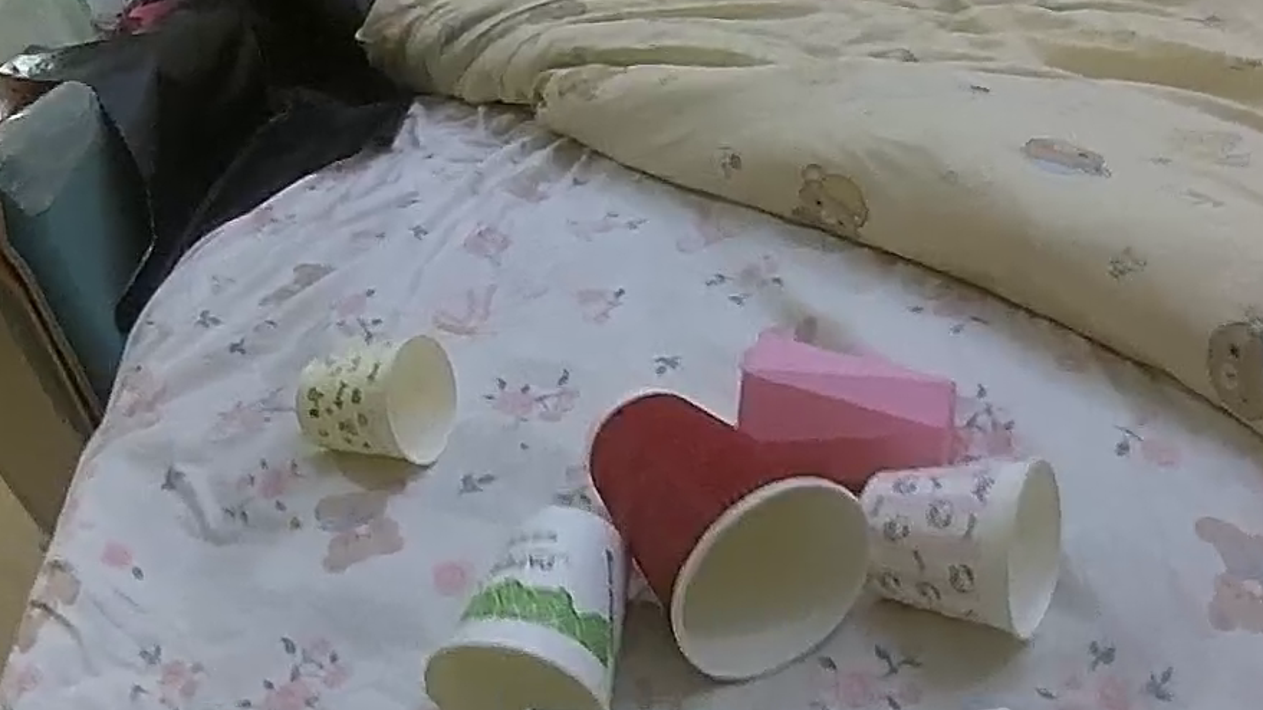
Does the width of the pale yellow paper cup at (369, 400) fall short of 3 cm? (Y/N)
Answer: N.
The location of the pale yellow paper cup at (369, 400): how do I move the green-printed cup at (538, 640) there, using the camera's left/right, up/down and forward/back? Report lengths in cm.
Answer: left by 9.8, up by 9.6, forward by 14.3
